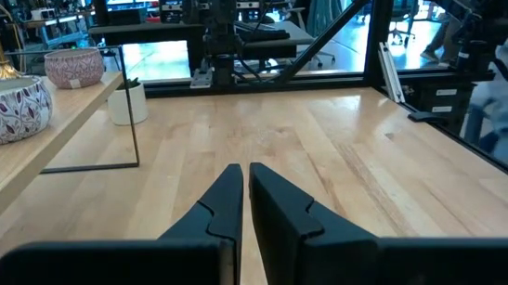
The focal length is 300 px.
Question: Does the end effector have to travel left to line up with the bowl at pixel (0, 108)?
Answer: Yep.

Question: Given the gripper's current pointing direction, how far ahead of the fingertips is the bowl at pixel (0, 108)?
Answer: Something like 8.9 cm.

